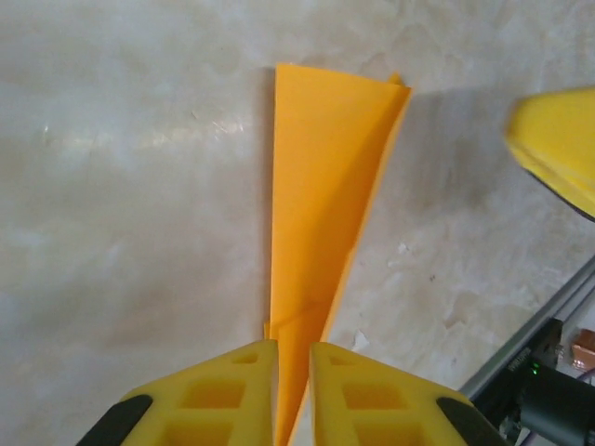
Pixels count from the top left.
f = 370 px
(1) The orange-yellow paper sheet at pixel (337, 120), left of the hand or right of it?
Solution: right
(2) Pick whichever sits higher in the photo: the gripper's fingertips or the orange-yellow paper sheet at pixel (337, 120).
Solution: the orange-yellow paper sheet at pixel (337, 120)
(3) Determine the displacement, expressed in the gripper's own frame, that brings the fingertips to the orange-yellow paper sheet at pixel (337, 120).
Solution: right by 1.8 centimeters / up by 4.4 centimeters / forward by 9.0 centimeters
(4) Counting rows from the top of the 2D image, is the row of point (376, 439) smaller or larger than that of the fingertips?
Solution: larger
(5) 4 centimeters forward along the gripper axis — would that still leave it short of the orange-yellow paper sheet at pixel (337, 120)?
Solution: yep
